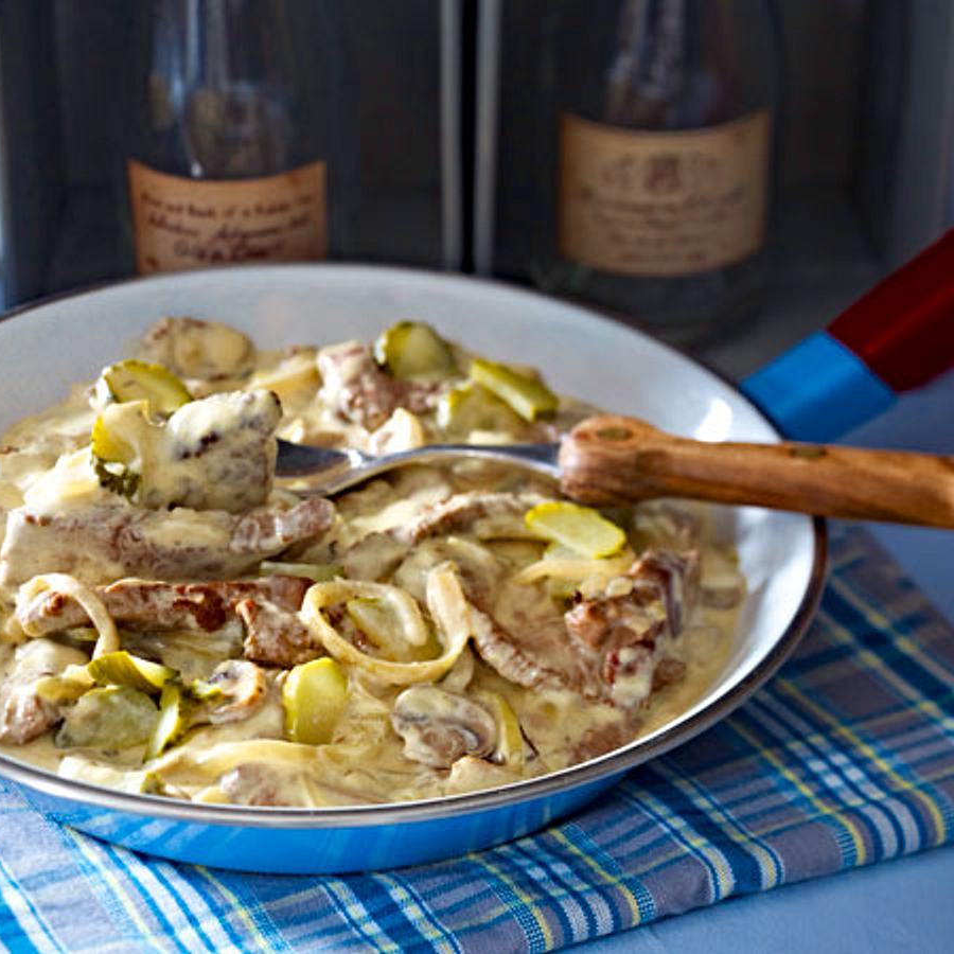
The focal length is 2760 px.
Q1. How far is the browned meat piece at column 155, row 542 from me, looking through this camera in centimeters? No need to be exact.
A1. The camera depth at the browned meat piece at column 155, row 542 is 75 centimetres.

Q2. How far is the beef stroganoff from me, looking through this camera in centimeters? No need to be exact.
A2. The camera depth at the beef stroganoff is 75 centimetres.

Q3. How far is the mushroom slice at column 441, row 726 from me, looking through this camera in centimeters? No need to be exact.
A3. The camera depth at the mushroom slice at column 441, row 726 is 72 centimetres.

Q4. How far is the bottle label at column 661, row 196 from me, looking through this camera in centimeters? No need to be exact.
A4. The camera depth at the bottle label at column 661, row 196 is 92 centimetres.

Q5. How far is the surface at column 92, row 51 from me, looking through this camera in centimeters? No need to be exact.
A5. The camera depth at the surface at column 92, row 51 is 96 centimetres.

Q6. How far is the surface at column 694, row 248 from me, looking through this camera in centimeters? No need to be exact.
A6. The camera depth at the surface at column 694, row 248 is 93 centimetres.

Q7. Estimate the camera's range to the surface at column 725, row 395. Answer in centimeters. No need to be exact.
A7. The surface at column 725, row 395 has a depth from the camera of 83 centimetres.

